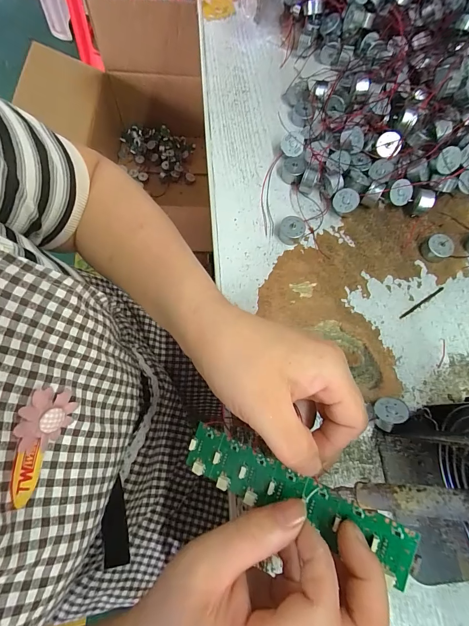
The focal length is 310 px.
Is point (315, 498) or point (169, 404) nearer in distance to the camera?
point (315, 498)

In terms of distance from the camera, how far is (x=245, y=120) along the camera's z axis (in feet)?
1.145

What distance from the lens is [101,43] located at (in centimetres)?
65.1

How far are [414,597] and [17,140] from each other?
40.0 centimetres

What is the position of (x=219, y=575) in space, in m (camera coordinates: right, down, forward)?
(-0.007, 0.127, 0.152)

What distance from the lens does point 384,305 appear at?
0.282 metres

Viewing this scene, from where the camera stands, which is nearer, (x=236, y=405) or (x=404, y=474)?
(x=236, y=405)

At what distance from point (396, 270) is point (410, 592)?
0.246 m

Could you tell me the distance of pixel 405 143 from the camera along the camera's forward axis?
0.307 meters

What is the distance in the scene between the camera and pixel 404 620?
20.9 cm

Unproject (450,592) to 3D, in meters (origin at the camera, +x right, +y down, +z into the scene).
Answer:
(0.148, 0.191, 0.215)

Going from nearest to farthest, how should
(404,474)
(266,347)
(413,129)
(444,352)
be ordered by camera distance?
(266,347) < (404,474) < (444,352) < (413,129)

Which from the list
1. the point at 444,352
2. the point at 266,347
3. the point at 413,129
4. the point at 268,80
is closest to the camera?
the point at 266,347

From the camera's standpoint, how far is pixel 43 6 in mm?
1366

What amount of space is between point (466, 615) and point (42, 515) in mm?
282

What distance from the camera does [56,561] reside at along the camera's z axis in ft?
0.608

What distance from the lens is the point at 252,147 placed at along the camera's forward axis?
13.30 inches

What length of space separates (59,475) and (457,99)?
46.1cm

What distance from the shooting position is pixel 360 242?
0.302 m

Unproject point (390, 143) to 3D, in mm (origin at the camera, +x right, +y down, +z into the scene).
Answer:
(150, -162, 301)

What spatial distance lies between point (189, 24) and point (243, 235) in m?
0.575

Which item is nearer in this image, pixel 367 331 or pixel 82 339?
pixel 82 339

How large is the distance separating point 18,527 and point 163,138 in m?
0.844
